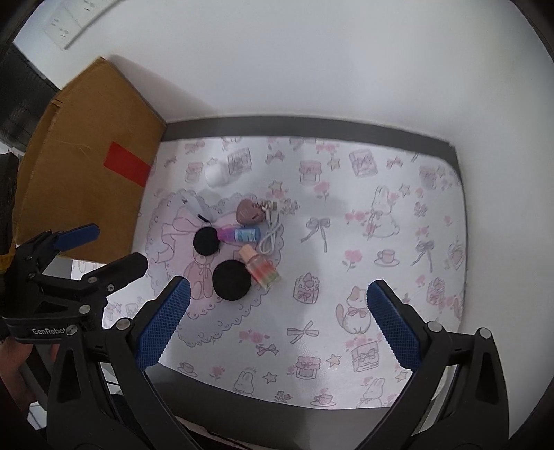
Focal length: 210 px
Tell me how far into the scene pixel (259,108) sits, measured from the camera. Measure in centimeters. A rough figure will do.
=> 33 cm.
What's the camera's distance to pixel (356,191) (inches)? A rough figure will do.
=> 11 in.
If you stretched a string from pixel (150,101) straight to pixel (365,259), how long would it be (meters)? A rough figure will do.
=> 0.45 m.
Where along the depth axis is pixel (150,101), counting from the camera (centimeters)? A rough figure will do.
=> 31 cm.
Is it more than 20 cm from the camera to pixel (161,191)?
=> Yes.
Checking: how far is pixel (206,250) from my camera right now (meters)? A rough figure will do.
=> 0.29 m.
